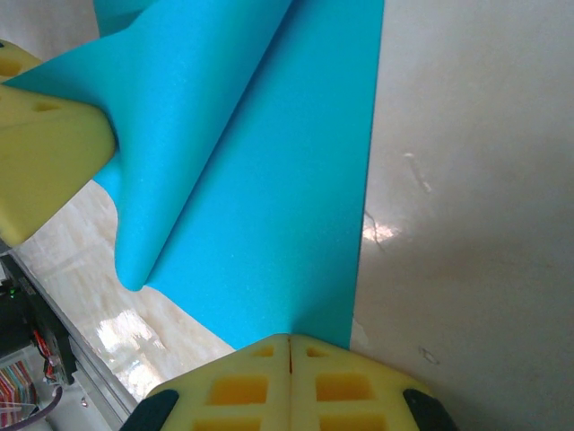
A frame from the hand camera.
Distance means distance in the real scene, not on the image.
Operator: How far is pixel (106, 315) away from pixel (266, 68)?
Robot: My estimate is 19.5 cm.
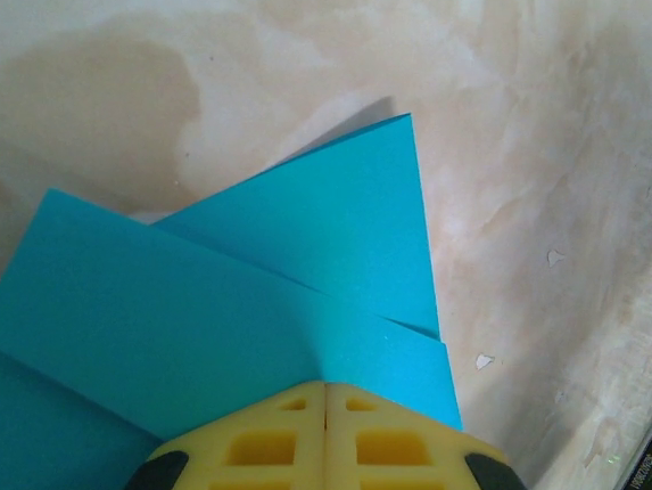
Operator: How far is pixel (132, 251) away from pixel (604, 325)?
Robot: My estimate is 23.9 cm.
